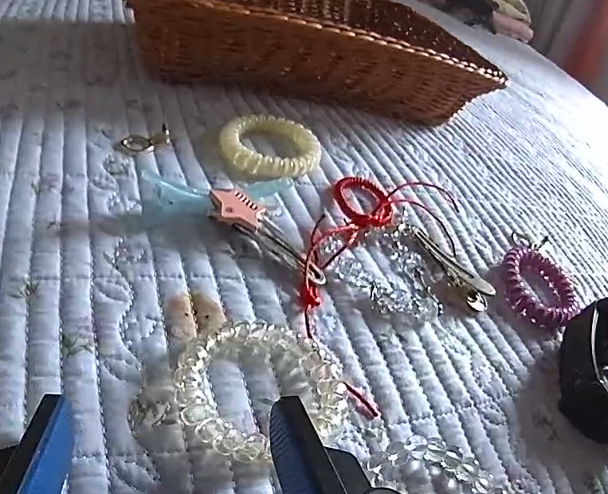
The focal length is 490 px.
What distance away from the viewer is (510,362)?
0.203 metres

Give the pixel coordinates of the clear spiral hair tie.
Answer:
[255, 385]

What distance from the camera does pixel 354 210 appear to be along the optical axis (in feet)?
0.733

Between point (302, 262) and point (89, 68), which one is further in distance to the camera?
point (89, 68)

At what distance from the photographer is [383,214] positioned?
0.813 feet

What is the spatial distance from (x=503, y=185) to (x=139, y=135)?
25.9 centimetres

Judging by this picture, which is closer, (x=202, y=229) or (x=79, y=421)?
(x=79, y=421)

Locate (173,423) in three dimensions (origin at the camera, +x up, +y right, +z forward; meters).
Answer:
(-0.050, -0.035, 0.129)

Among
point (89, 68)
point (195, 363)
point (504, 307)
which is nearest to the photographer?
point (195, 363)

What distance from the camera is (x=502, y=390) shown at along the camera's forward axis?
18.7 centimetres

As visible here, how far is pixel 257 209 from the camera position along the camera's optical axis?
0.198 meters

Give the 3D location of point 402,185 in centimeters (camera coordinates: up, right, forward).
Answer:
(3.5, 5.8, 28.1)

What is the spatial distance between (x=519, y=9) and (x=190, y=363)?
5.690 feet

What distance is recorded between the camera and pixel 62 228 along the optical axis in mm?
170

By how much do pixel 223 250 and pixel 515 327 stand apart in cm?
14.5

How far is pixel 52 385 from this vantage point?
12.3 centimetres

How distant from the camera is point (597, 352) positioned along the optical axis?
18.7 centimetres
